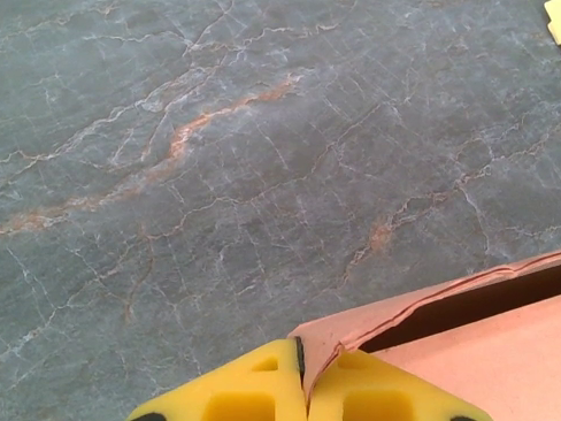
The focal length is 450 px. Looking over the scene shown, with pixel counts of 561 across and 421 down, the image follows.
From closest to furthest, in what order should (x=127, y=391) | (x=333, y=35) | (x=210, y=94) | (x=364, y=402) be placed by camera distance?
(x=364, y=402) → (x=127, y=391) → (x=210, y=94) → (x=333, y=35)

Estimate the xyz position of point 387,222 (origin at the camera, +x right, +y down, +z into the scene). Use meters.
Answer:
(0.057, 0.006, 0.236)

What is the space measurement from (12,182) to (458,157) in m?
0.234

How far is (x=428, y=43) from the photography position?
0.967 feet

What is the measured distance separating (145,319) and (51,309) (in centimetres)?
3.8

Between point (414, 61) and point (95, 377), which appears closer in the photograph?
point (95, 377)

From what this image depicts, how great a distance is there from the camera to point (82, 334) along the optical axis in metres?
0.191

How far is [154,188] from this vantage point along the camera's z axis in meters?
0.222

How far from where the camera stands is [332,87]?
0.265m

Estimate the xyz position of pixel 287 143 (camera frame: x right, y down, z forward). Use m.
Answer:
(0.004, -0.037, 0.245)

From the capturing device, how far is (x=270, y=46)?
0.885 feet

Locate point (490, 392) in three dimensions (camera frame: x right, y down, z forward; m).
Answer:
(0.052, 0.045, 0.109)

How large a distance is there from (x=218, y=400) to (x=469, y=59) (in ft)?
0.964

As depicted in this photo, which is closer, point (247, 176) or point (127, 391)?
point (127, 391)

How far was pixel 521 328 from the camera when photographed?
11.4 cm

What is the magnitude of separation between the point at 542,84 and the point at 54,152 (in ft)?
0.997

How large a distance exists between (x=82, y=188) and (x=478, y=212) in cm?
20.7

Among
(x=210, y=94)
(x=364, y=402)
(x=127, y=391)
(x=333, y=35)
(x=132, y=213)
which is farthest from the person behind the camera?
(x=333, y=35)

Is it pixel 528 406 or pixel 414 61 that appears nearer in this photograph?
pixel 528 406

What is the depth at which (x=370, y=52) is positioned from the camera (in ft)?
0.926

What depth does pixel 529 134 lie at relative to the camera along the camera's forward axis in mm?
278

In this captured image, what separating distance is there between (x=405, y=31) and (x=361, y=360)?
0.269 m

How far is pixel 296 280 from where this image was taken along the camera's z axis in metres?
0.215
